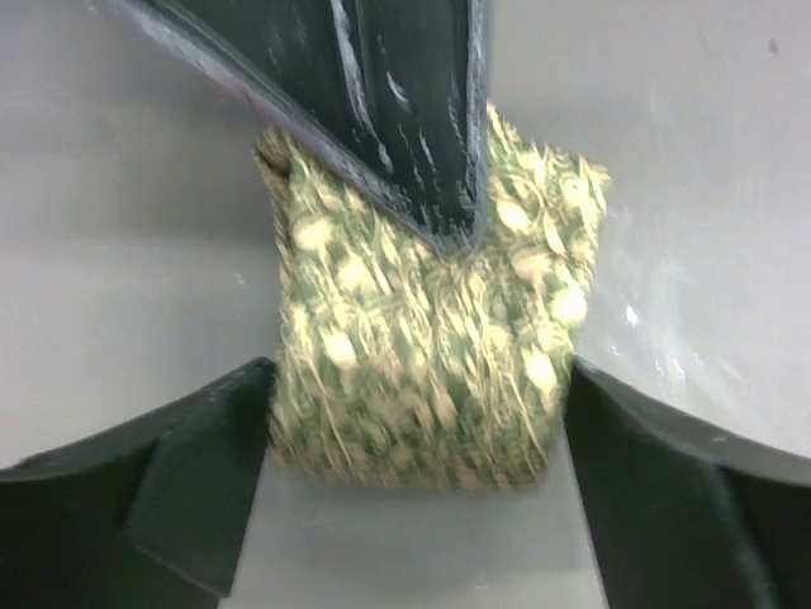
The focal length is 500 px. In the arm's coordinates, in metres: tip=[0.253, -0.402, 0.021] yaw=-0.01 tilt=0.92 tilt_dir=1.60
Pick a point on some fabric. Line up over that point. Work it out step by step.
Fabric: pixel (423, 360)
Where the gripper would land: (415, 369)
Gap right in the picture ≈ 0.005 m
Gap up in the picture ≈ 0.005 m
Picture right, in the arm's axes = (cos(yaw), sin(yaw)) = (cos(-0.01), sin(-0.01)) = (1.000, -0.010)
Picture up, in the arm's axes = (-sin(yaw), cos(yaw)) = (0.010, 1.000)
Move = gap right × picture right + gap up × picture up = 0.005 × (1.000, -0.010) + 0.005 × (0.010, 1.000) = (0.005, 0.005) m
Goal = tip + move = (0.253, -0.402) + (0.005, 0.005) = (0.258, -0.397) m
Distance to move = √(0.005² + 0.005²) = 0.007 m
Lined up to begin with (within 0.02 m)? 0.007 < 0.02, so yes
